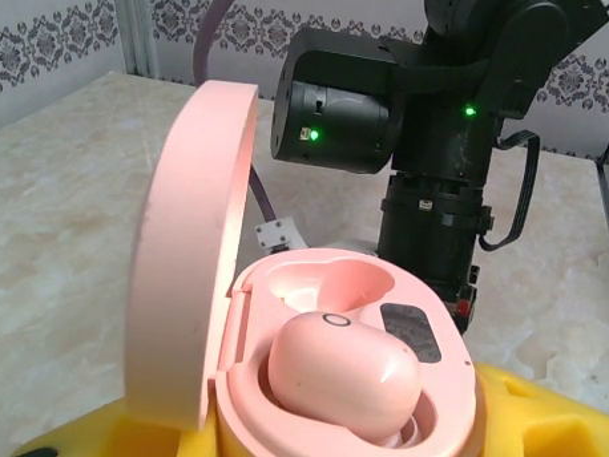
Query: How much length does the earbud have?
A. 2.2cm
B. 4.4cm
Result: A
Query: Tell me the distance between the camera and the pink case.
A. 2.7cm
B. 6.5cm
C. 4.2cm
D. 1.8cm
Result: B
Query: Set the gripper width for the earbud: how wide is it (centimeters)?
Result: 1.4cm
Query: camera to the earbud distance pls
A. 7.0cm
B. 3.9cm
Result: A
